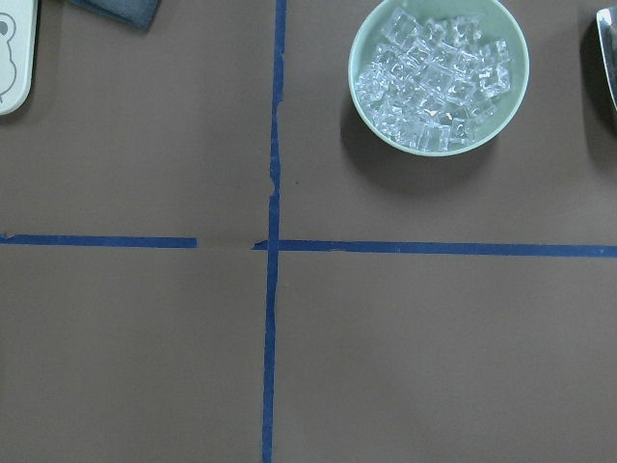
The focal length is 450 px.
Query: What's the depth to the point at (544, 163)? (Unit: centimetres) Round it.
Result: Approximately 39cm
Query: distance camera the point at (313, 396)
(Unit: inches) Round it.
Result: Approximately 16in
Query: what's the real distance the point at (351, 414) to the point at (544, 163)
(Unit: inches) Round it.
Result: Approximately 11in
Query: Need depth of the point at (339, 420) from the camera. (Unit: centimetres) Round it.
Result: Approximately 40cm
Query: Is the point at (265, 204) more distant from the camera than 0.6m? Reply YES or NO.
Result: NO
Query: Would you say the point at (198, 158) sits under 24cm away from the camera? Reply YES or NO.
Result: NO
